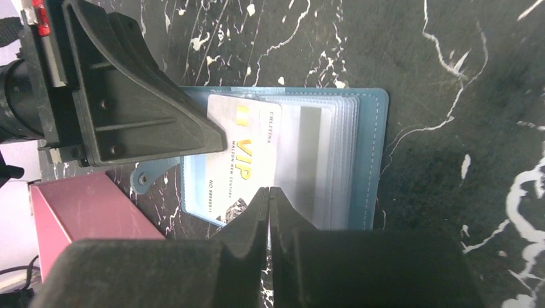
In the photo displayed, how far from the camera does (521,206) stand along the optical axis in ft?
0.346

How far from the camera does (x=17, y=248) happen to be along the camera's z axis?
69.0cm

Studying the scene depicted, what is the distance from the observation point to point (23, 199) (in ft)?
2.130

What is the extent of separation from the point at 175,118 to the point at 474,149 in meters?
0.157

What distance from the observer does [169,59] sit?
0.228 m

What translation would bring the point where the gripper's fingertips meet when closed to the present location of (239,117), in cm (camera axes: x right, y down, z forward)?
(-1.2, -4.1, 1.9)

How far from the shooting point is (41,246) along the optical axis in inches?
13.02

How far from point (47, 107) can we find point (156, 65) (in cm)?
7.1

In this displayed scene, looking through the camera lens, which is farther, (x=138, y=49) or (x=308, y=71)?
(x=138, y=49)

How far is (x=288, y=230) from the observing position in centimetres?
8.5

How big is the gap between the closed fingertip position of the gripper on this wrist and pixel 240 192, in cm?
3.3

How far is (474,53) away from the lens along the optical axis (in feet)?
0.348

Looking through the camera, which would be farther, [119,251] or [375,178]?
[375,178]

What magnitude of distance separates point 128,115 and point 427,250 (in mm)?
185

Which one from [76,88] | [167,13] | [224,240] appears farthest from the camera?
[167,13]

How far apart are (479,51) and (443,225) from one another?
2.89 inches

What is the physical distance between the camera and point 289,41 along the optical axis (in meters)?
0.156

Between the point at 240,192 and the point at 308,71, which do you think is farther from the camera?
the point at 240,192

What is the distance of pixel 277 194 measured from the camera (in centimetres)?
12.7

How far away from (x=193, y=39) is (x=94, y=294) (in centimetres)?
20.6

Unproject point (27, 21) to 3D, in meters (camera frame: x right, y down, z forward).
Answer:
(-0.135, -0.075, 0.152)

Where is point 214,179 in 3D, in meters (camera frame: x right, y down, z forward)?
(-0.041, 0.016, 0.193)

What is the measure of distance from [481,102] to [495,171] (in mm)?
28

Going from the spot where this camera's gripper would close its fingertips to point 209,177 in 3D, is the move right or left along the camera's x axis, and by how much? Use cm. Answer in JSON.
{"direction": "left", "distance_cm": 3.7}

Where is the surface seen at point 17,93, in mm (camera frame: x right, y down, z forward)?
(-162, -40, 175)

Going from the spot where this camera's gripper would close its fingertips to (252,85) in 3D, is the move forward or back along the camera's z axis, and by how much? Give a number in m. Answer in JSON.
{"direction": "forward", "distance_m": 0.029}

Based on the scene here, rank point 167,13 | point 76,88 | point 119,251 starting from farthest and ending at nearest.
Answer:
point 167,13, point 76,88, point 119,251
